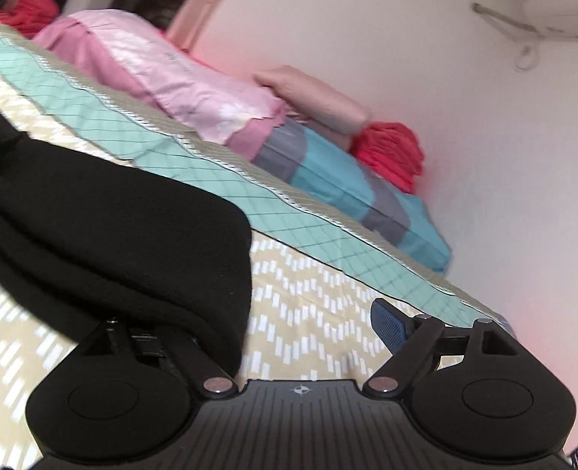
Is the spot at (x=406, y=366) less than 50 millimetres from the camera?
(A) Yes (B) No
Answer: B
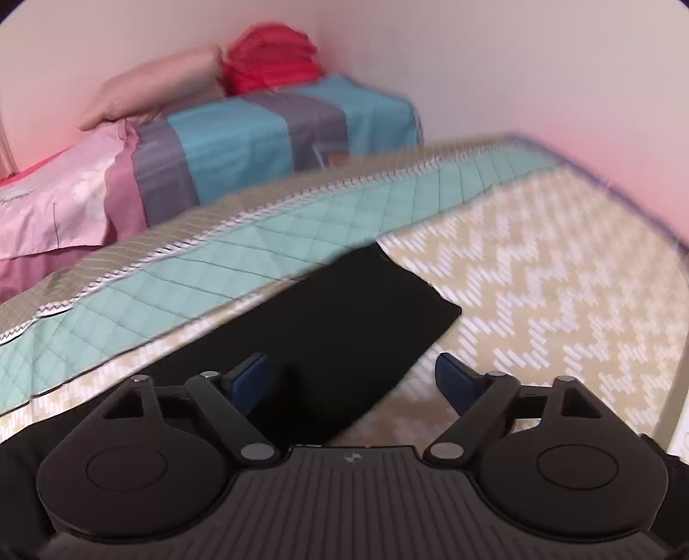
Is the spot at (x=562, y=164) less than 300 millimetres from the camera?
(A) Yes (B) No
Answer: B
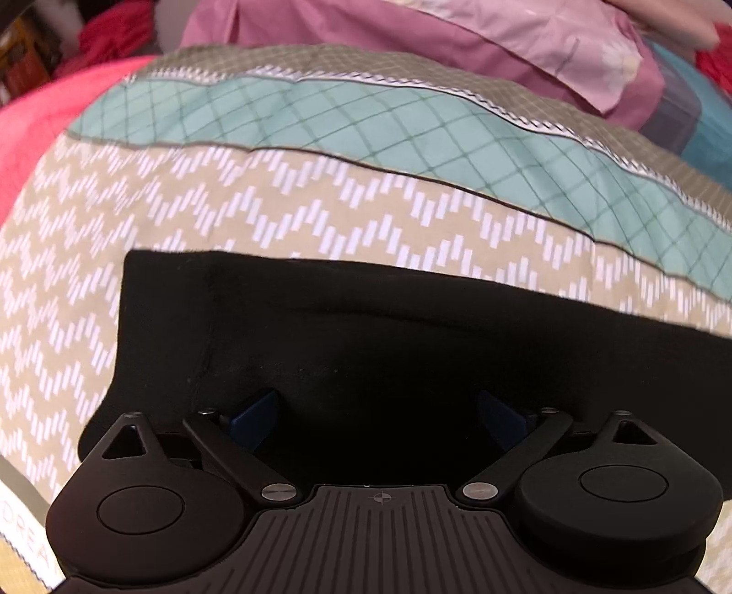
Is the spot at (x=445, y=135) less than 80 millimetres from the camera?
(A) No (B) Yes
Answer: A
